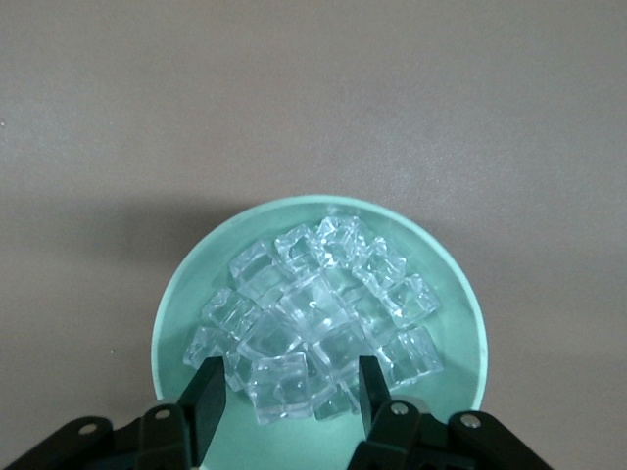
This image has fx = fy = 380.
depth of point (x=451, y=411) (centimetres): 16
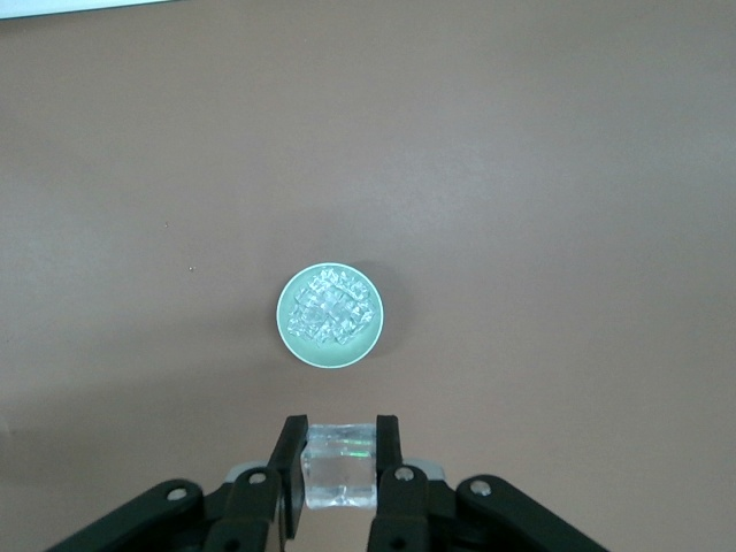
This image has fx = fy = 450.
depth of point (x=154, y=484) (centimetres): 63
